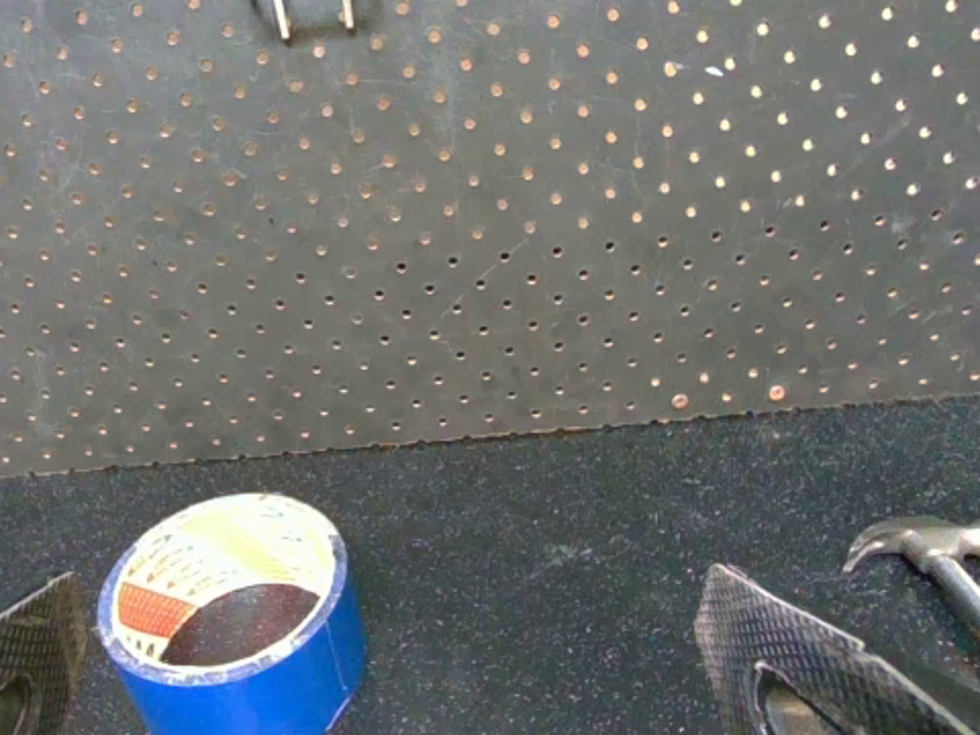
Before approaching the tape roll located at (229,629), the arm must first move 7.2 centimeters left and 15.6 centimeters down.
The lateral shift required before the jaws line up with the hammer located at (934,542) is 21.0 centimeters right.
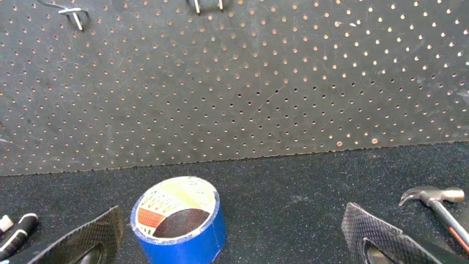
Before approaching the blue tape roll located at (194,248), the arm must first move 3.7 centimeters left and 12.0 centimeters down.
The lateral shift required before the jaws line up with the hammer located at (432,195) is 21.4 centimeters right.
